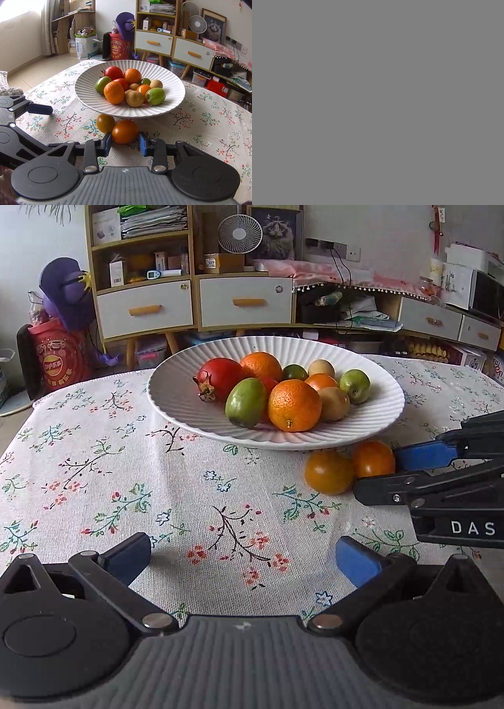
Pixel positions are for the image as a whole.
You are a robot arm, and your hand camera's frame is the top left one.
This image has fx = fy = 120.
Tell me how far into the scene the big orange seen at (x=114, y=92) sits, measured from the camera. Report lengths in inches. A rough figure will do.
7 inches
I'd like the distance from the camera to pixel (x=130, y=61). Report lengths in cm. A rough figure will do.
29 centimetres
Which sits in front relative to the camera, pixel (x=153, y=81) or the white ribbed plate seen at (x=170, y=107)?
the white ribbed plate seen at (x=170, y=107)
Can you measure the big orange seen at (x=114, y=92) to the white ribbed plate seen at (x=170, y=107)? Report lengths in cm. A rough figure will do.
8 centimetres
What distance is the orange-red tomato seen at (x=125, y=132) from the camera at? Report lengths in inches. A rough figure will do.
6 inches
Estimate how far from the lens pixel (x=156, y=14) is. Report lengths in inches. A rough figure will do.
29 inches
